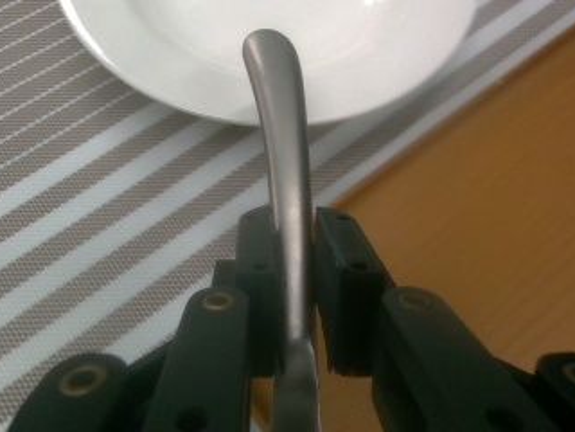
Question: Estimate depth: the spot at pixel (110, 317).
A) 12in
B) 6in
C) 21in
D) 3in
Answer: B

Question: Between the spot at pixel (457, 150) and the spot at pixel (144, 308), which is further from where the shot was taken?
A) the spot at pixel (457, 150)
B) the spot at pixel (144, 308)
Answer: A

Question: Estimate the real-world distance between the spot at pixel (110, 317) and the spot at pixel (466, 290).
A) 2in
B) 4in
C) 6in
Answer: C

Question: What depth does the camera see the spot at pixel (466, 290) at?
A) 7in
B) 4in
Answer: A

